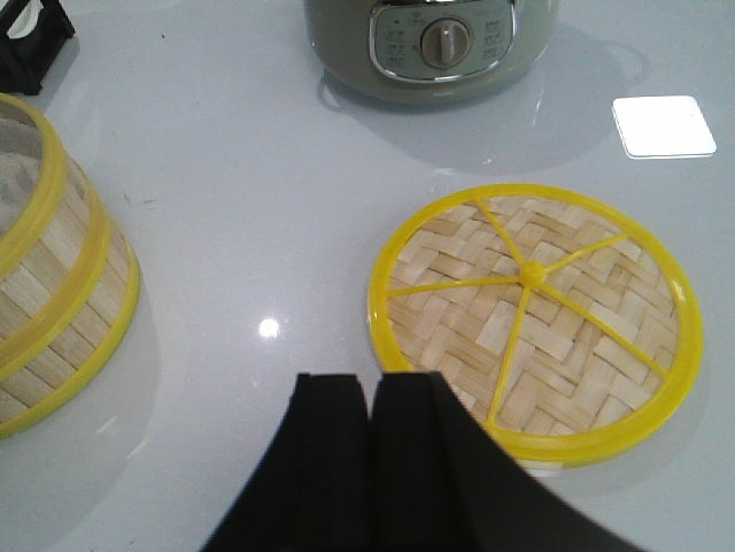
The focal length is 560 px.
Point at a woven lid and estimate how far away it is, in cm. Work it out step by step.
Location: (552, 311)
Opposite edges: (405, 225), (676, 406)
Apparent size = sqrt((676 - 405)^2 + (406 - 225)^2) = 326 px
Physical size: about 21.8 cm
Distance from the camera = focal length * physical size / apparent size = 560 * 21.8 / 326 = 37.4 cm
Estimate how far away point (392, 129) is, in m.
0.543
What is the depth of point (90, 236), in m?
0.387
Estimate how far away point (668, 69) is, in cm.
56.2
